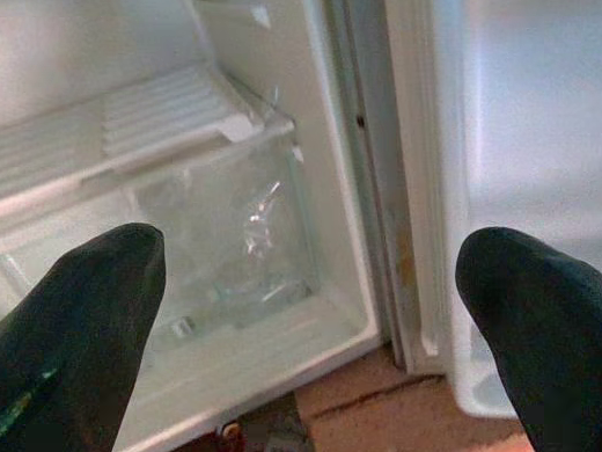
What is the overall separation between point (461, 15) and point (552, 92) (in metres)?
0.129

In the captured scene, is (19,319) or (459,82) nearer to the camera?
(19,319)

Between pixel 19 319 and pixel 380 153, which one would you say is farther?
pixel 380 153

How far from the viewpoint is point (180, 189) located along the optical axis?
457mm

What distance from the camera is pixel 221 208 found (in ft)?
1.586

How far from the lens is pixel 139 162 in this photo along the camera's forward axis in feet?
1.365

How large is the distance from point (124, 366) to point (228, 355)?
1.541ft

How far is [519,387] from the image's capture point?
0.276 feet

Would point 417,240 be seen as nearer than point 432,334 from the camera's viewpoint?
Yes

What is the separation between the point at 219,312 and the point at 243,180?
16.8 cm

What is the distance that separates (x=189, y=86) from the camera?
0.526 metres

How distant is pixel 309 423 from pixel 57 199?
1.111ft

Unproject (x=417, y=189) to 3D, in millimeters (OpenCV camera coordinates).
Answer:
(74, -23, 302)

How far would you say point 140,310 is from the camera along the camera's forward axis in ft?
0.282

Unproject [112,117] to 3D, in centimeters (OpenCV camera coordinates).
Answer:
(-20.1, -11.5, 49.9)

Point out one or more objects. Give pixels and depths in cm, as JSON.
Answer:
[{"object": "crisper drawer", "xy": [228, 243], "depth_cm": 51.0}]

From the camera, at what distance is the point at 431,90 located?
23.5 centimetres

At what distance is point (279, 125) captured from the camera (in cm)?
44.2
